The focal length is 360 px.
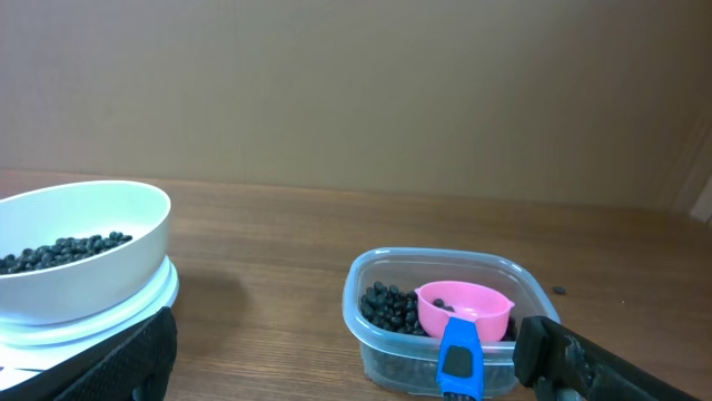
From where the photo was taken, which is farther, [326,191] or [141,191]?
[326,191]

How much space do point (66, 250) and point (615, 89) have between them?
2.418 ft

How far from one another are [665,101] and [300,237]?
0.594m

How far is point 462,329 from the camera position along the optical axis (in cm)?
24.1

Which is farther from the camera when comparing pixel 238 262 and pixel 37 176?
pixel 37 176

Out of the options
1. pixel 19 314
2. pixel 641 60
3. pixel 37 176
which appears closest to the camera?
pixel 19 314

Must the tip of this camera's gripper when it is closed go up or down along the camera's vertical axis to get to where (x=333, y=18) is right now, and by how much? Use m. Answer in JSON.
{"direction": "up", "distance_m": 0.303}

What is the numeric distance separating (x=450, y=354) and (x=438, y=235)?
12.26 inches

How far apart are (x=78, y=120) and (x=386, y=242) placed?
0.576 metres

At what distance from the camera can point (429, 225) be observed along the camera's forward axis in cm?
53.8

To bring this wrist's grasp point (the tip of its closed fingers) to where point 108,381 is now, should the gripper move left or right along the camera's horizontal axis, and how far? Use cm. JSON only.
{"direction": "left", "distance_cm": 4.8}

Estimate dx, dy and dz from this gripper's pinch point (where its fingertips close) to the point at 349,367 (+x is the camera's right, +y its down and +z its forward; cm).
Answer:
(-0.2, 10.8, 21.2)

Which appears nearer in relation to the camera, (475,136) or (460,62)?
(460,62)

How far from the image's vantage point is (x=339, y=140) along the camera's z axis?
61.0 cm

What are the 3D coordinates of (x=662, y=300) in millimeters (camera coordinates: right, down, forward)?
(350, 113, 403)

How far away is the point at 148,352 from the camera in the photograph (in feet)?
0.270

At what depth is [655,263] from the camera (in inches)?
18.55

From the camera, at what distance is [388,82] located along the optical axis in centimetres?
56.6

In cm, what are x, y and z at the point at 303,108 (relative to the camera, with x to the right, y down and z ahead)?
(-8.0, -14.9, 59.1)

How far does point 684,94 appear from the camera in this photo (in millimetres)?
547

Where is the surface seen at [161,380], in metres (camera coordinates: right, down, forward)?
(-0.047, 0.045, 0.089)

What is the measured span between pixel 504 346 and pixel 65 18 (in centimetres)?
73.9

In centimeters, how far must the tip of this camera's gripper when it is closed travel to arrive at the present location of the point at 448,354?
14.1

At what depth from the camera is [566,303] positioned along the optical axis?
15.43 inches

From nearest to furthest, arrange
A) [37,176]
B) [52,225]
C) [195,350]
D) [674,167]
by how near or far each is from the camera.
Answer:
1. [195,350]
2. [52,225]
3. [674,167]
4. [37,176]

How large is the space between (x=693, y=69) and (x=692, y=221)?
242 mm

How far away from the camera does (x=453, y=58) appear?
54.6 centimetres
